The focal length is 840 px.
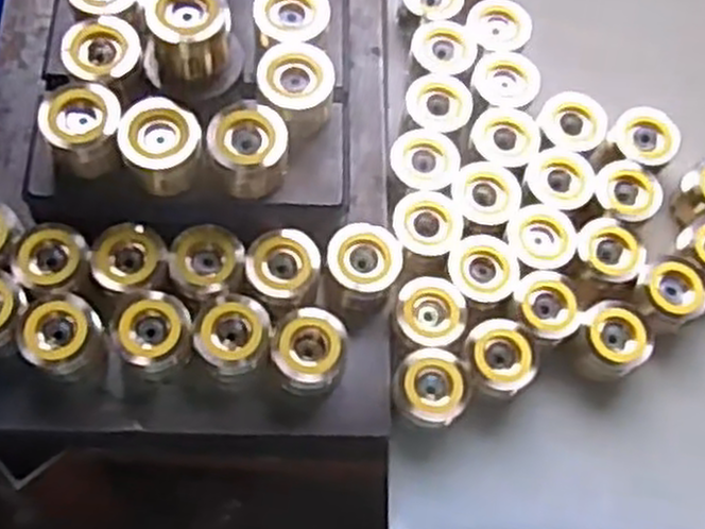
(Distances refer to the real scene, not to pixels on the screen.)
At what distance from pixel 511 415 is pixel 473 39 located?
0.240m

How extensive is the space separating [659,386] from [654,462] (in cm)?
4.5

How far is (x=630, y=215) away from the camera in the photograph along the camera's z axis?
514 millimetres

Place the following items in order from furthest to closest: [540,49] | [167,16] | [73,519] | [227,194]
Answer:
[73,519]
[540,49]
[227,194]
[167,16]

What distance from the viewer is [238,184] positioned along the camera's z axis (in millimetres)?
450

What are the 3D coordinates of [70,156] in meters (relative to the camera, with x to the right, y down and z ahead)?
(-0.151, -0.058, 0.443)

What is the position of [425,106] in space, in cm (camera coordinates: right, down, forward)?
(4.6, -9.9, 52.6)

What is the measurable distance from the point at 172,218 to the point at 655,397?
30.1 centimetres

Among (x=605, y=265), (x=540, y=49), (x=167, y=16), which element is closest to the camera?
(x=167, y=16)

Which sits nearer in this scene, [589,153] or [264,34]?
[264,34]

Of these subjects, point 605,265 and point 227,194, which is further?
point 605,265

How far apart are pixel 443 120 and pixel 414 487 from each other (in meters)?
0.221

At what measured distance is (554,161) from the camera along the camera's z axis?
1.699 feet

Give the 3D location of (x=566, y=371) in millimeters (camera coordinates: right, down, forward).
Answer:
(127, 63, 500)

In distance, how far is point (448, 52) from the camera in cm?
54.4

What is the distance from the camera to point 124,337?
0.434 meters

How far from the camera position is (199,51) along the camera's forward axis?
1.404 feet

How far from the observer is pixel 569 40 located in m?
0.578

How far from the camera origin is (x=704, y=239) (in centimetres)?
51.2

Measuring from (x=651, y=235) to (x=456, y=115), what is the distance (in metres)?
0.143

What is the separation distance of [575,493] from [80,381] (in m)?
0.290

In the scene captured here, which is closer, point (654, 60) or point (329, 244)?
point (329, 244)

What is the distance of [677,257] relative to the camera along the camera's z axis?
515 millimetres
